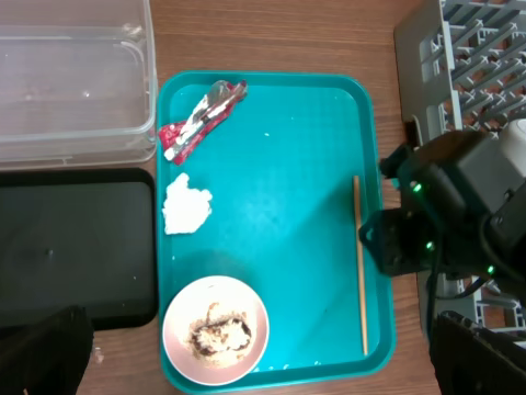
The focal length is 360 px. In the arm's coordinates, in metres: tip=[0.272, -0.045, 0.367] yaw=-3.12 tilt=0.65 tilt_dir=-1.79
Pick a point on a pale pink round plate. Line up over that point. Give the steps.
Pale pink round plate: pixel (216, 289)
Where the gripper would land: (211, 276)
Gap right in the image ≈ 0.007 m
Gap up in the image ≈ -0.016 m
Image right, in the arm's axes = (cos(yaw), sin(yaw)) = (cos(-3.12), sin(-3.12)) = (-1.000, -0.022)
Image up, in the arm's axes = (-sin(yaw), cos(yaw)) = (0.022, -1.000)
Move = gap right · image right + gap up · image up = 0.007 · (-1.000, -0.022) + (-0.016) · (0.022, -1.000) = (-0.007, 0.016) m
New position = tip + move = (0.272, -0.045) + (-0.007, 0.016) = (0.265, -0.029) m
Length of the move = √((-0.007)² + 0.016²) = 0.017 m
Lined up before moving (within 0.02 m)? 0.017 < 0.02, so yes
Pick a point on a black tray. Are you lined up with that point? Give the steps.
Black tray: pixel (34, 240)
Where the gripper would land: (211, 276)
Gap right in the image ≈ -0.214 m
Gap up in the image ≈ 0.040 m
Image right, in the arm's axes = (cos(yaw), sin(yaw)) = (cos(-3.12), sin(-3.12)) = (-1.000, -0.022)
Image up, in the arm's axes = (-sin(yaw), cos(yaw)) = (0.022, -1.000)
Move = gap right · image right + gap up · image up = -0.214 · (-1.000, -0.022) + 0.040 · (0.022, -1.000) = (0.215, -0.035) m
New position = tip + move = (0.272, -0.045) + (0.215, -0.035) = (0.487, -0.080) m
Length of the move = √(0.215² + (-0.035)²) = 0.218 m
Lined up (within 0.02 m)? 0.218 ≥ 0.02, so no
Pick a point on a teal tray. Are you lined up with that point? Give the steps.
Teal tray: pixel (277, 160)
Where the gripper would land: (211, 276)
Gap right in the image ≈ 0.088 m
Gap up in the image ≈ 0.155 m
Image right, in the arm's axes = (cos(yaw), sin(yaw)) = (cos(-3.12), sin(-3.12)) = (-1.000, -0.022)
Image up, in the arm's axes = (-sin(yaw), cos(yaw)) = (0.022, -1.000)
Move = gap right · image right + gap up · image up = 0.088 · (-1.000, -0.022) + 0.155 · (0.022, -1.000) = (-0.085, -0.157) m
New position = tip + move = (0.272, -0.045) + (-0.085, -0.157) = (0.187, -0.202) m
Length of the move = √((-0.085)² + (-0.157)²) = 0.179 m
Lined up (within 0.02 m)? 0.179 ≥ 0.02, so no
